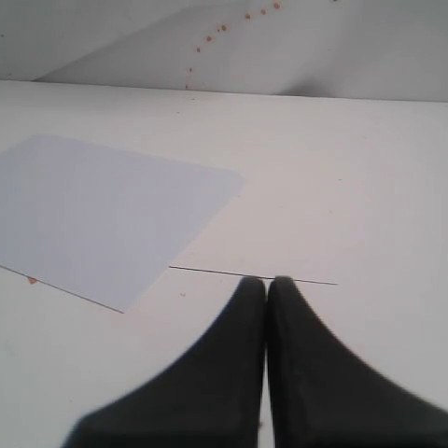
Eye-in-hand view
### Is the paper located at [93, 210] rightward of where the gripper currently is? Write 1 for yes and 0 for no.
0

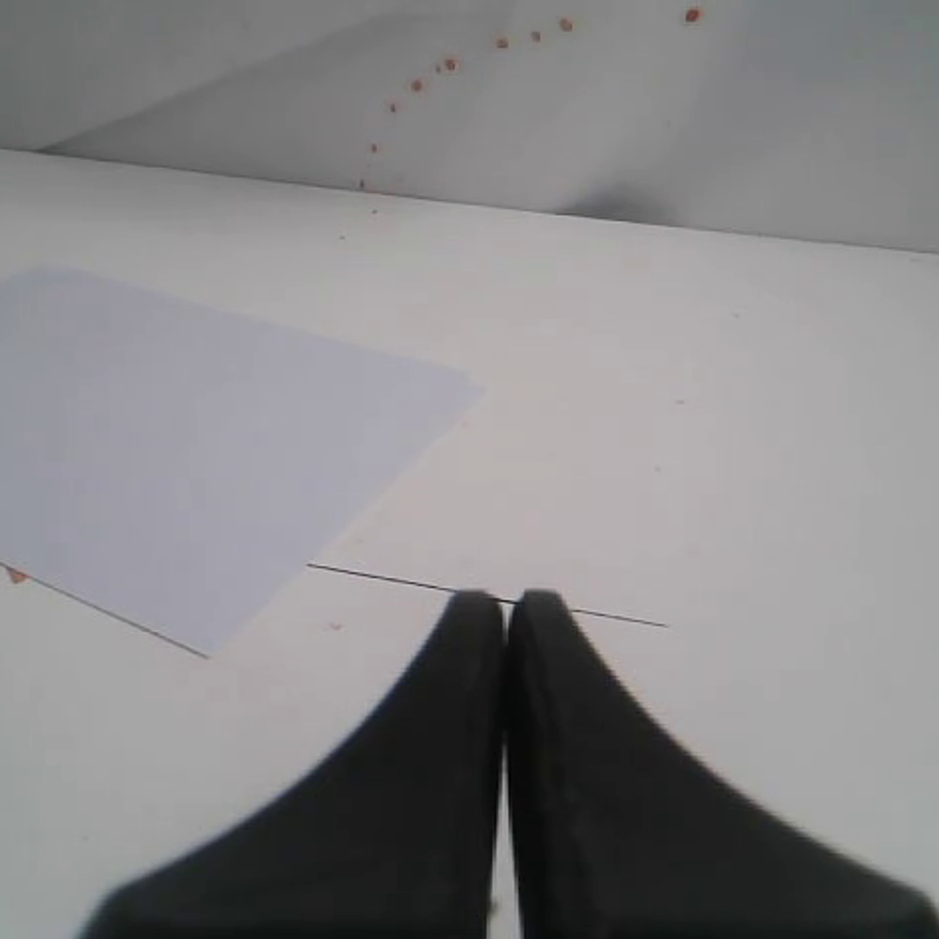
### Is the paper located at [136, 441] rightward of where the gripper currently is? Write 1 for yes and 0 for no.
0

